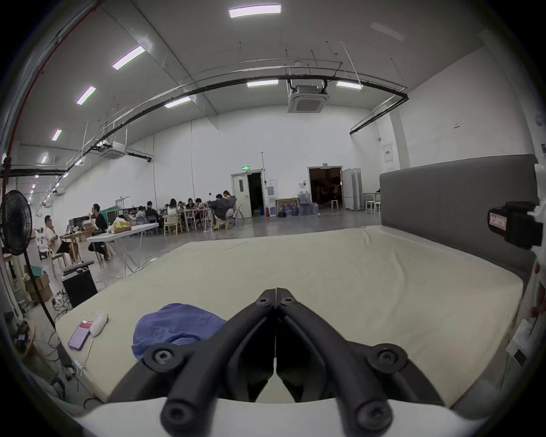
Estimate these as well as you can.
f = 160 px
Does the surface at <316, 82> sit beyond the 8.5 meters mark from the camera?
no
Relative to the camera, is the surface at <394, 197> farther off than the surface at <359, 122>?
no
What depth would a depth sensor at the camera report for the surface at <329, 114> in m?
6.62 meters
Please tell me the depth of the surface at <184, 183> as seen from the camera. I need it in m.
6.95 meters
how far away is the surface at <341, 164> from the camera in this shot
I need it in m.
6.97 meters
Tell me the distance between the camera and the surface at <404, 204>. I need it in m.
1.02 meters
